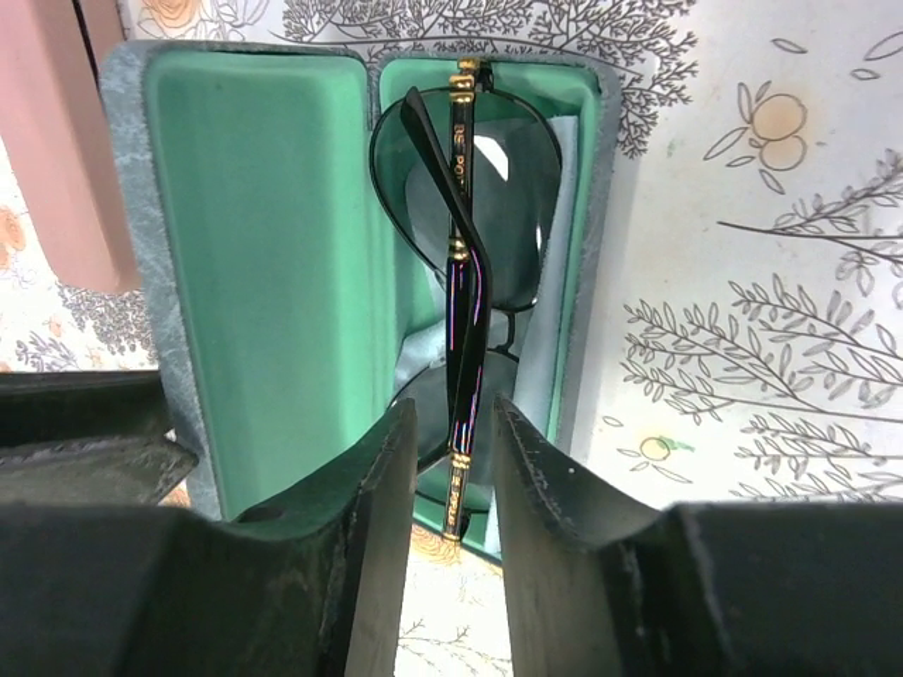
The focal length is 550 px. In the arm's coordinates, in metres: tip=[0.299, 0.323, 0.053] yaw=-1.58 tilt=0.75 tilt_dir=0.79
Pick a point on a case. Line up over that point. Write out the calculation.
Case: at (287, 292)
Where the gripper would land: (461, 408)
Error right in the image ≈ -0.046 m
Error up in the image ≈ 0.031 m
Image right, in the arm's axes = (cos(yaw), sin(yaw)) = (cos(-1.58), sin(-1.58)) = (-0.009, -1.000)
Image up, in the arm's axes = (-sin(yaw), cos(yaw)) = (1.000, -0.009)
Move = error right × image right + error up × image up = -0.046 × (-0.009, -1.000) + 0.031 × (1.000, -0.009) = (0.031, 0.046) m
New position = tip + move = (0.299, 0.323) + (0.031, 0.046) = (0.330, 0.369) m
Length of the move = √(0.031² + 0.046²) = 0.055 m
Already lined up (within 0.02 m)? 0.055 ≥ 0.02, so no
